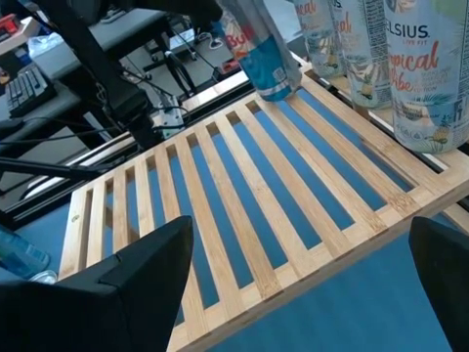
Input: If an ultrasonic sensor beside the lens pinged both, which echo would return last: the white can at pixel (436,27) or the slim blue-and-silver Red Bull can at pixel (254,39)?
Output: the slim blue-and-silver Red Bull can
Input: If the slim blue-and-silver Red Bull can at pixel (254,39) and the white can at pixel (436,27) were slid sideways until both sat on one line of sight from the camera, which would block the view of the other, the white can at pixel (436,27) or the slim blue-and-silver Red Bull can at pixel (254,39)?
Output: the white can
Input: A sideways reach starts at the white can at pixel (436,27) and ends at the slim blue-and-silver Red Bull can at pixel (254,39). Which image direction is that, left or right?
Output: left
